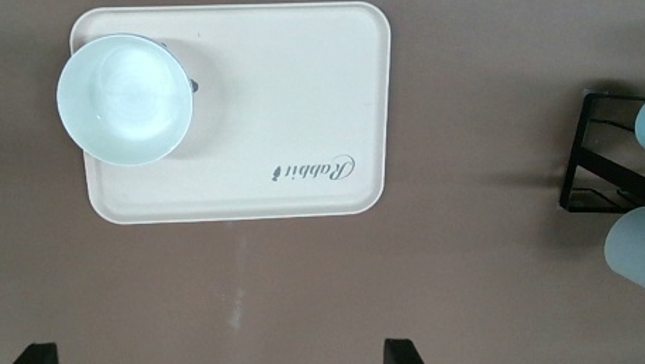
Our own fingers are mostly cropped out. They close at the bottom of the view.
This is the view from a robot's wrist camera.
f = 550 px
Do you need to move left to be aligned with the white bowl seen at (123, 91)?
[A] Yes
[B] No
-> A
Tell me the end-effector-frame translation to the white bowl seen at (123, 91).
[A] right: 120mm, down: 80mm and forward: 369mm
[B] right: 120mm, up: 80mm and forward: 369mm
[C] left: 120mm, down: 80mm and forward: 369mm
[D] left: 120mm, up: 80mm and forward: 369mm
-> D
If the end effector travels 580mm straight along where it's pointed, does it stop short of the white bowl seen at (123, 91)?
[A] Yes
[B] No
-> B
